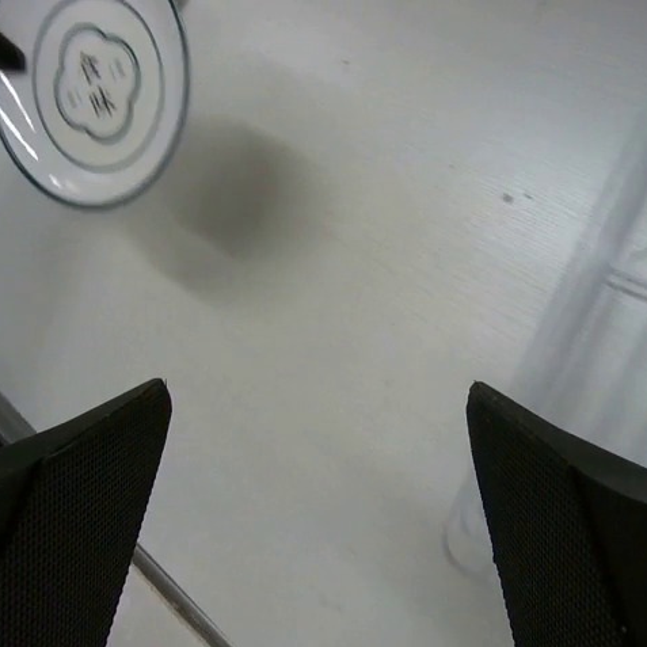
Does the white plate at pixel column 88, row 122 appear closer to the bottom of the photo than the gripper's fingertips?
no

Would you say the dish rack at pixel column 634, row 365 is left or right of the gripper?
right

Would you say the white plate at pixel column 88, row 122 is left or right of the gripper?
left

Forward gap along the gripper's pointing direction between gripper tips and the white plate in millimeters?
276

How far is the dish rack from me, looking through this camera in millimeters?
385

